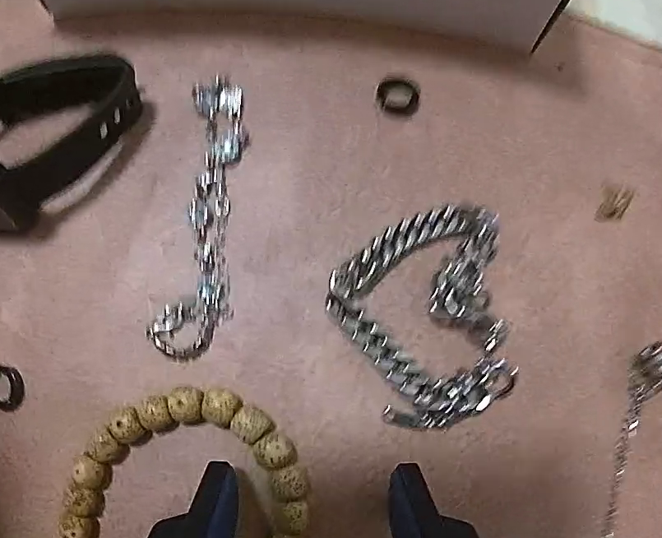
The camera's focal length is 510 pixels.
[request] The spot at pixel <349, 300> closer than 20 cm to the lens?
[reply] Yep.
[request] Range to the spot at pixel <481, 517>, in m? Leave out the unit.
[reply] 0.121
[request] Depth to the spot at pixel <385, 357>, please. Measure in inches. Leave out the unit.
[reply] 5.1
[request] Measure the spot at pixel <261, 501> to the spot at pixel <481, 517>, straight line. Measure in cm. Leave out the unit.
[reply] 6.0
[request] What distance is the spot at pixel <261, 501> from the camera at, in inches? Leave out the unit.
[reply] 4.7
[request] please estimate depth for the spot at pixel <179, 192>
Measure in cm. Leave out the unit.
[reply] 14.1
